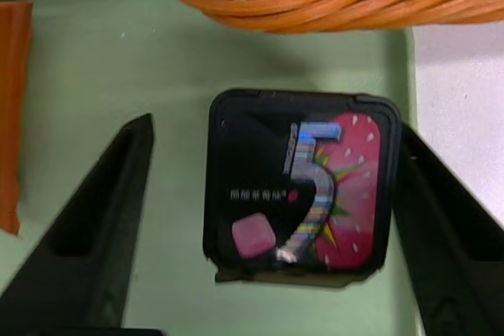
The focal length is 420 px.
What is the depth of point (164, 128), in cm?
18.2
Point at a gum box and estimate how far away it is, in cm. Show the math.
Location: (300, 183)
Endpoints: (297, 283), (306, 92)
Size in pixels = sqrt((306 - 297)^2 + (283 - 92)^2) = 191 px
Physical size ≈ 4.3 cm
Depth = focal length * physical size / size in pixels = 420 * 4.3 / 191 = 9.5 cm
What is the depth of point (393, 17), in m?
0.085
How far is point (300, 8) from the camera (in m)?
0.085
